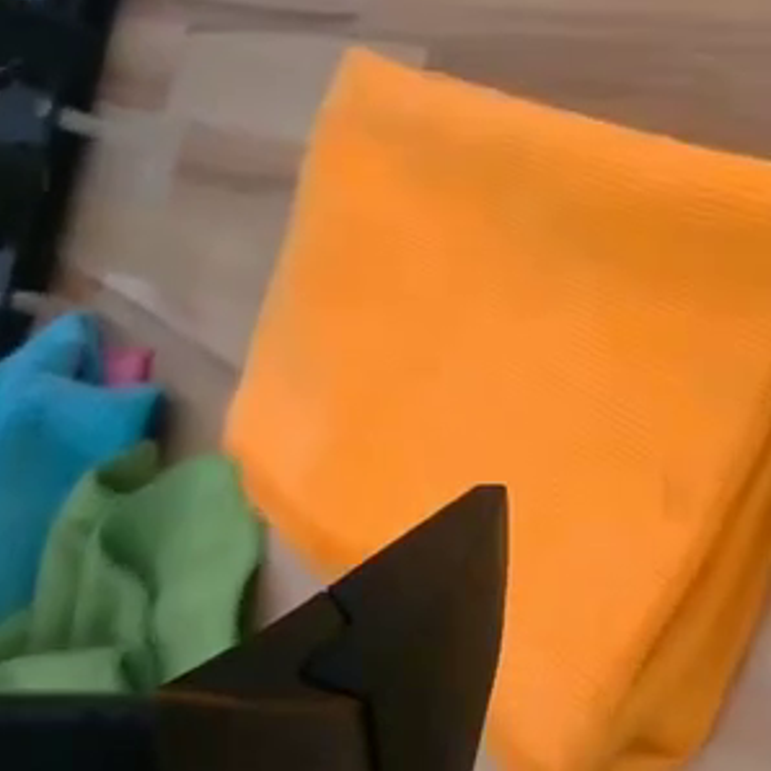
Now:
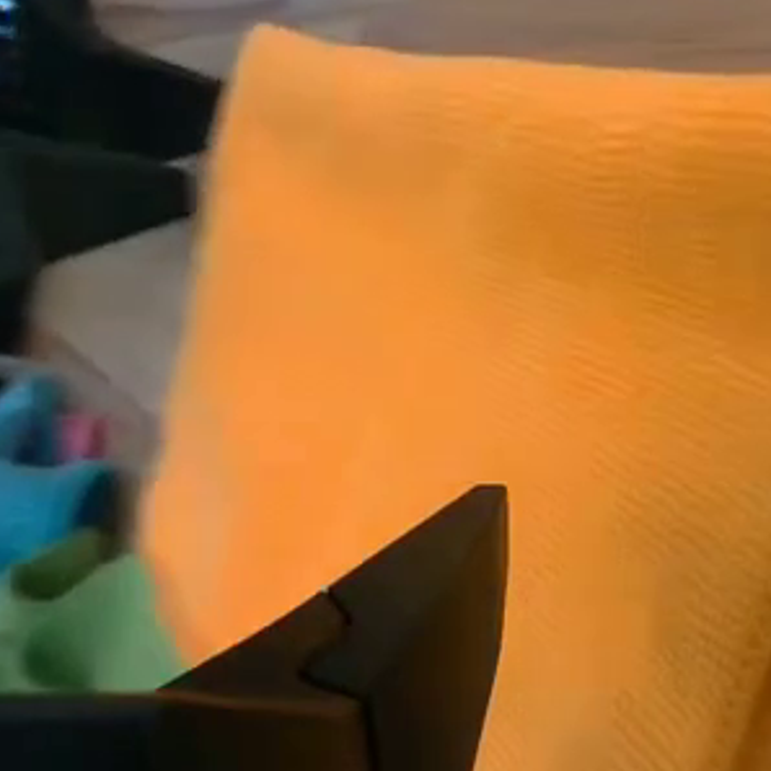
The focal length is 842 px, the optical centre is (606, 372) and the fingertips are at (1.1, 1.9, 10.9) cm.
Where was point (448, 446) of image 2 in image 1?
[491, 389]
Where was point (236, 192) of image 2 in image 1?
[331, 177]
